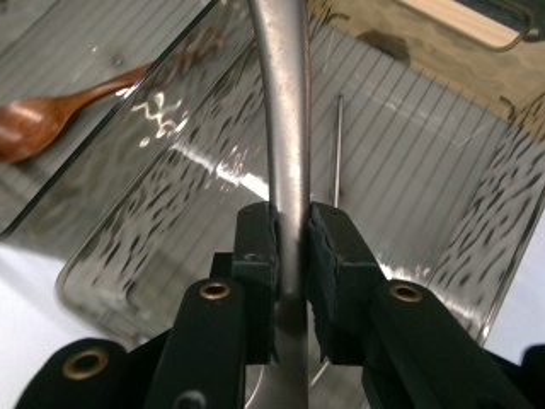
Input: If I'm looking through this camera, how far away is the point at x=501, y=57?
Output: 24.0 centimeters.
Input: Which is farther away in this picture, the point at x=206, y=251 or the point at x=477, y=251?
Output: The point at x=206, y=251.
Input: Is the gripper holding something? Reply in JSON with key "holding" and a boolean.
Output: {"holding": true}
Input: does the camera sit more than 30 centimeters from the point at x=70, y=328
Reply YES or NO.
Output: NO.
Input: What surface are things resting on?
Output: Clear, smoky-tinted ribbed containers sit on a white surface.
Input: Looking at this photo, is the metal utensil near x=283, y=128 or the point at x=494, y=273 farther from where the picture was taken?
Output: The point at x=494, y=273.
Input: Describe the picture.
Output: A black two-fingered gripper holds a metal handle above smoky see-through bins, with a wooden spoon at the left and another thin metal object below.
